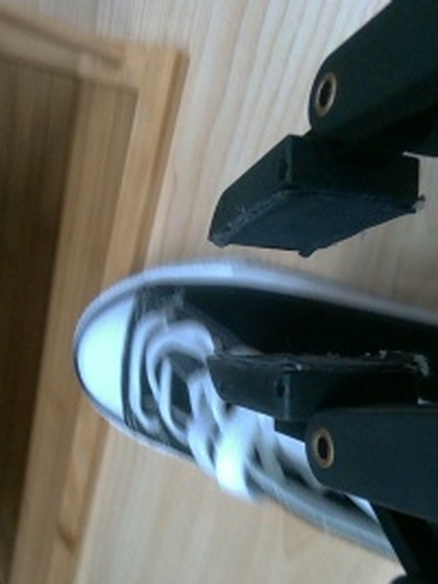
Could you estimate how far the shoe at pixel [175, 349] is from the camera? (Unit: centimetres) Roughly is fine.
18 centimetres
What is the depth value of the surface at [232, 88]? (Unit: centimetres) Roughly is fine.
22 centimetres
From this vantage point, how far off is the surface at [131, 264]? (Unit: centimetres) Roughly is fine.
26 centimetres
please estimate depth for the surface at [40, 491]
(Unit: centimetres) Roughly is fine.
34 centimetres
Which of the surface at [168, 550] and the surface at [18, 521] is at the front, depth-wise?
the surface at [168, 550]
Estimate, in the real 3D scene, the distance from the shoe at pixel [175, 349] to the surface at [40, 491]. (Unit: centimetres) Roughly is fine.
24 centimetres
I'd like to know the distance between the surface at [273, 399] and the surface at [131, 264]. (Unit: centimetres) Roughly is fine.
19 centimetres
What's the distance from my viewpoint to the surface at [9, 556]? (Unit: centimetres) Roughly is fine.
39 centimetres
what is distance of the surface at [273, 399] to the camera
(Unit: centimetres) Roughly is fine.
8 centimetres
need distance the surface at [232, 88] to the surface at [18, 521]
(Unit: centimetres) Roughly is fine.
36 centimetres
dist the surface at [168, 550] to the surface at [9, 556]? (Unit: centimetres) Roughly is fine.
21 centimetres
